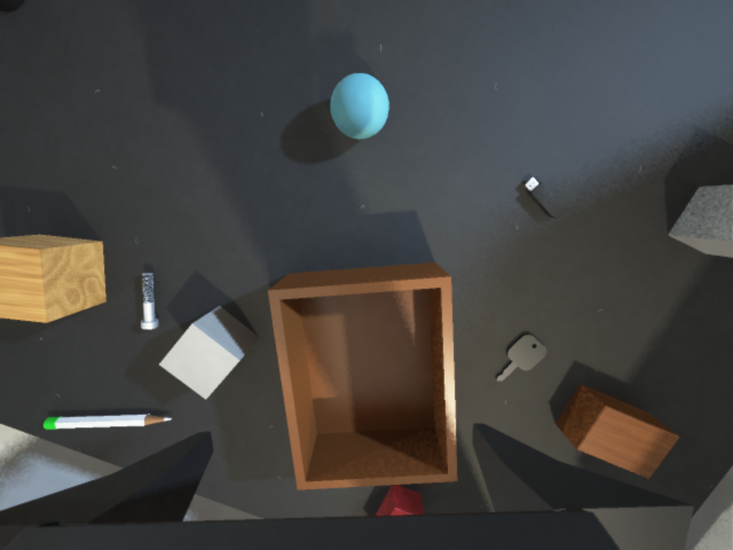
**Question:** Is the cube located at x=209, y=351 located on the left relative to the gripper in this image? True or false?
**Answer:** True

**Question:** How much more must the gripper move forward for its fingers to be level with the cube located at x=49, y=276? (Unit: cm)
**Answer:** Estimated 12.9 cm.

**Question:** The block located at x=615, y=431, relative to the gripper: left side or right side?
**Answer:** Confirmed: right.

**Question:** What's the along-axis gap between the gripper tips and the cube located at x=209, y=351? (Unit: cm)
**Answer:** 12.9 cm from the fingertips.

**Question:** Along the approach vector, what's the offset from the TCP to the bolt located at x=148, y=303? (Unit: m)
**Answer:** About 0.164 m.

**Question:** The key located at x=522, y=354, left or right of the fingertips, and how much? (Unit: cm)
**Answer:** Maybe 14.0 cm to the right.

